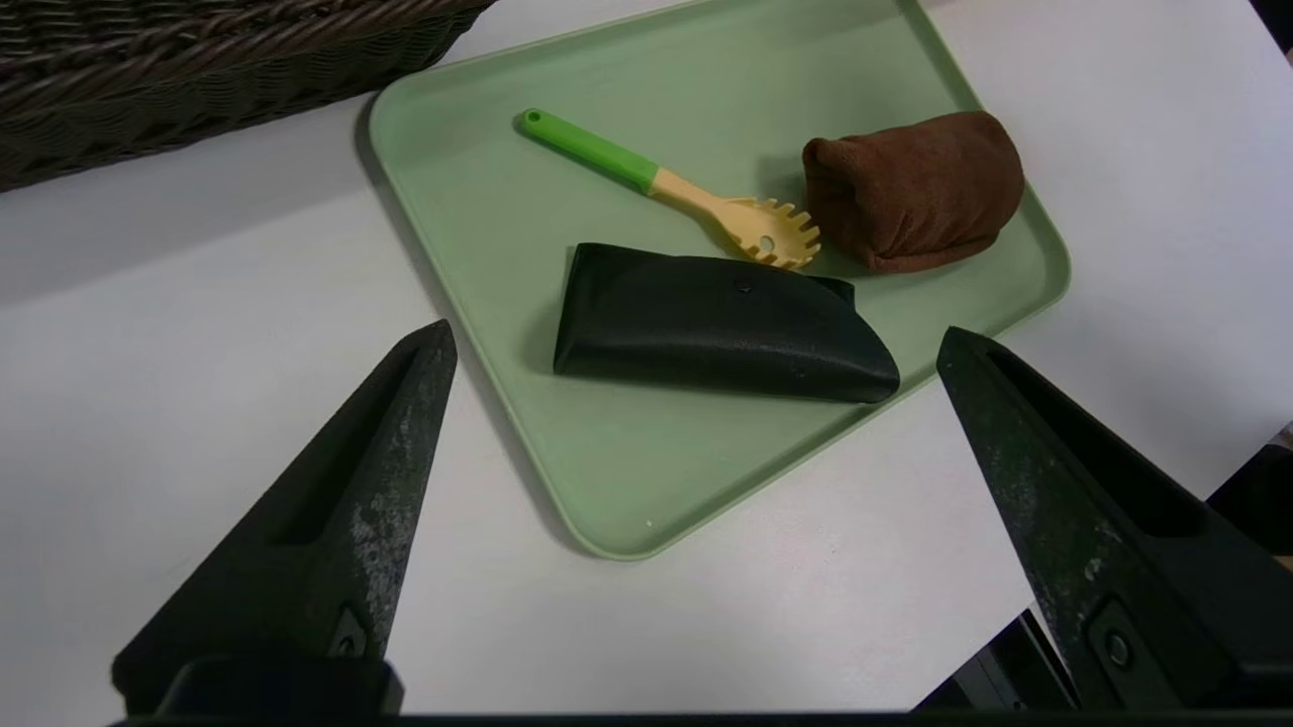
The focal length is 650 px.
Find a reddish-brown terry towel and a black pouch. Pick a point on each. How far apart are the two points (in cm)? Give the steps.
Reddish-brown terry towel: pixel (913, 185), depth ≈ 33.8 cm
Black pouch: pixel (693, 321), depth ≈ 31.1 cm
Difference across the image ≈ 13.8 cm
Depth difference = 33.8 - 31.1 = 2.7 cm
Straight-line distance = √(difference across the image² + depth difference²) = √(13.8² + 2.7²) = 14.1 cm
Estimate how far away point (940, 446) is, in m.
0.383
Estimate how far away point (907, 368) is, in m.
0.388
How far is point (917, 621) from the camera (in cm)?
35.0
